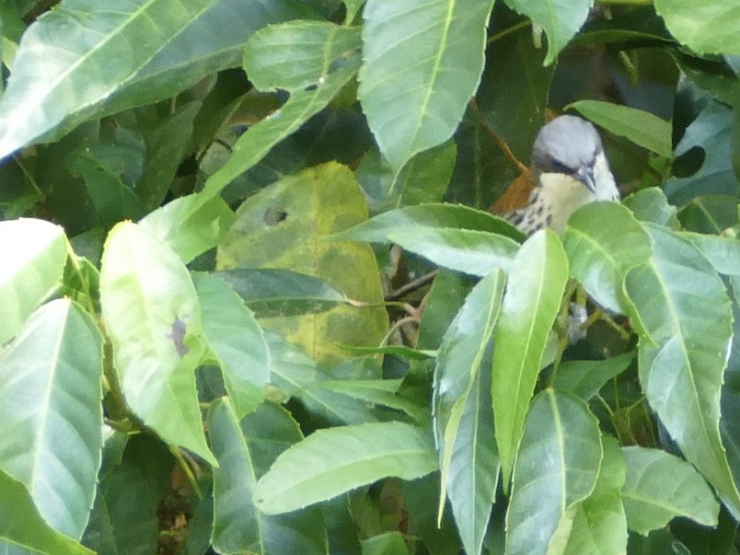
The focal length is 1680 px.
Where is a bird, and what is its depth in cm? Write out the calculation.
Position in the image: (559, 178)
Opposite edges: (515, 225), (597, 131)
Size in the image = sqrt((597 - 515)^2 + (225 - 131)^2) = 125 px
True size ≈ 4.1 cm
Distance = focal length * true size / size in the image = 1680 * 4.1 / 125 = 55.1 cm
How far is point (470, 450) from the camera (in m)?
0.358
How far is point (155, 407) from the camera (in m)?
0.338
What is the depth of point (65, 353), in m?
0.348
